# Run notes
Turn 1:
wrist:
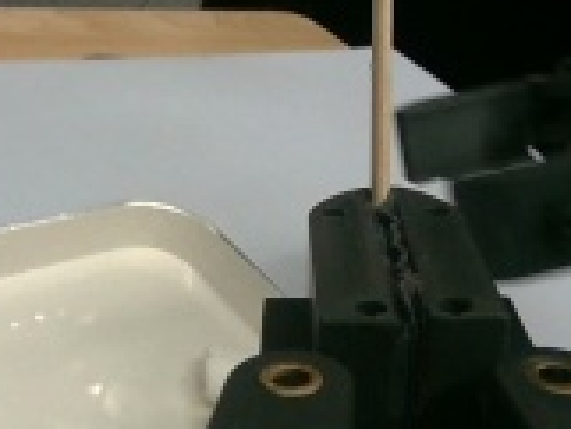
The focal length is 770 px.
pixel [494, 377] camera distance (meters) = 0.074
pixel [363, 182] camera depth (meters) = 0.438
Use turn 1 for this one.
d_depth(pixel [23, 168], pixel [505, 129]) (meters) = 0.107
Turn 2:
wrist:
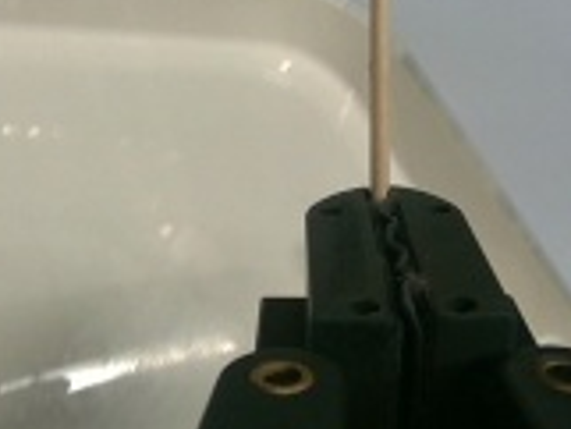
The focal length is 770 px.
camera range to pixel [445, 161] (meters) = 0.204
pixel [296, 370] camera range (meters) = 0.074
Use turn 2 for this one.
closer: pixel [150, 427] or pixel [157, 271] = pixel [150, 427]
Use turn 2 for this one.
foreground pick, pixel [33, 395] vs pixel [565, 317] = pixel [33, 395]
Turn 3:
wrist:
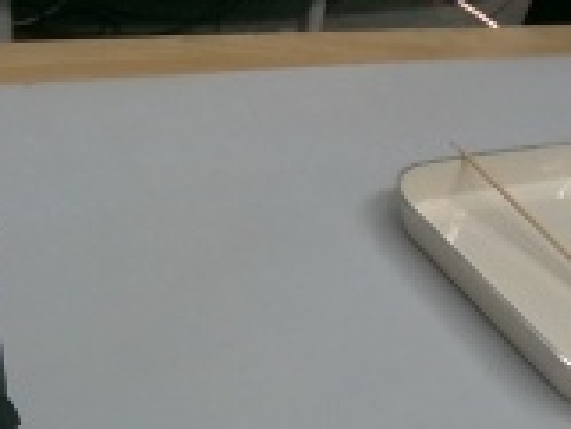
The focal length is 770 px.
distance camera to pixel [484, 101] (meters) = 0.475
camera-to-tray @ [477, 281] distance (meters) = 0.292
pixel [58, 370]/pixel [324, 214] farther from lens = pixel [324, 214]
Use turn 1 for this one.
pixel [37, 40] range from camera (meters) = 0.471
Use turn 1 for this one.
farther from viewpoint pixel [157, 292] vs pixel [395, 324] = pixel [157, 292]
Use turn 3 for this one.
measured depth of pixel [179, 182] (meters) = 0.350
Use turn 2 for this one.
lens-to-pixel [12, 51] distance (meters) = 0.173
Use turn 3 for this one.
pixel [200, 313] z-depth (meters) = 0.279
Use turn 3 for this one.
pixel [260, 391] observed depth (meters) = 0.252
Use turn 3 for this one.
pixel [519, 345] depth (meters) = 0.278
